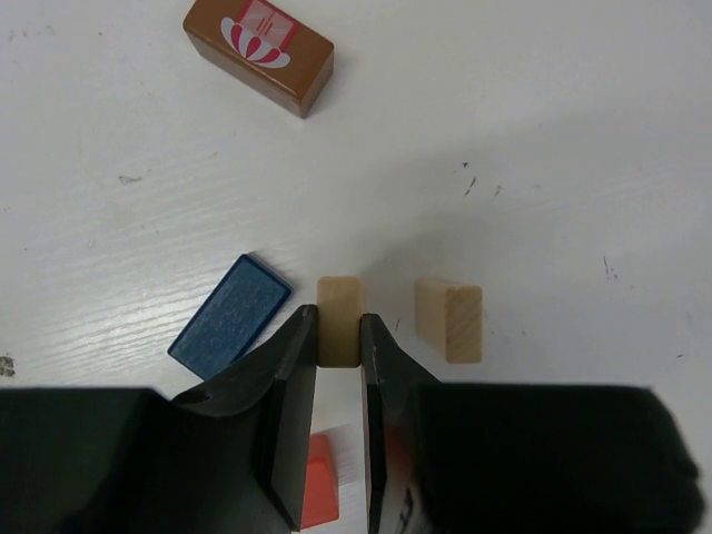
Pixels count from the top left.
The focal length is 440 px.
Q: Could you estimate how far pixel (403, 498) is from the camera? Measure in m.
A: 0.030 m
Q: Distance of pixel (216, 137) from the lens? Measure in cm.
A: 21.6 cm
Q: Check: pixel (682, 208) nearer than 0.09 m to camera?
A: nope
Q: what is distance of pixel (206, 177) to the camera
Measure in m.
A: 0.217 m
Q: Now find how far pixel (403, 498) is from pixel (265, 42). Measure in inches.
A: 7.9 in
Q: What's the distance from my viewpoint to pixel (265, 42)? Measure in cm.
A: 18.8 cm
